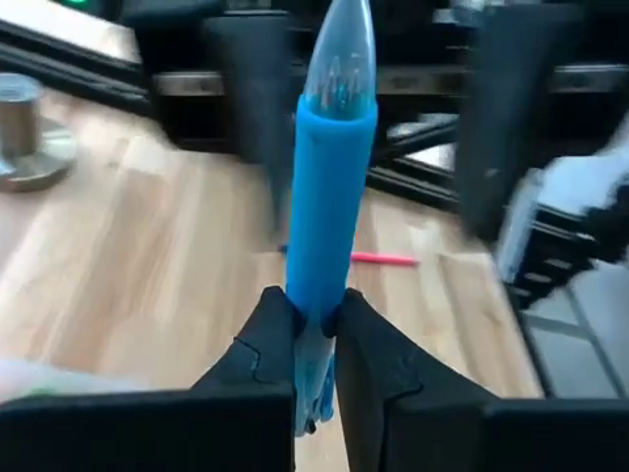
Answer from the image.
Input: Quick one: depth of the blue pen near [328, 197]?
Output: ~8 centimetres.
Input: 20 centimetres: is the silver bell near [13, 125] farther than that from the camera?
Output: Yes.
Input: Camera-to-pixel [7, 391] range?
Output: ~26 centimetres.
Input: From where this photo was taken, how far away is pixel [594, 281]?
Output: ~249 centimetres.
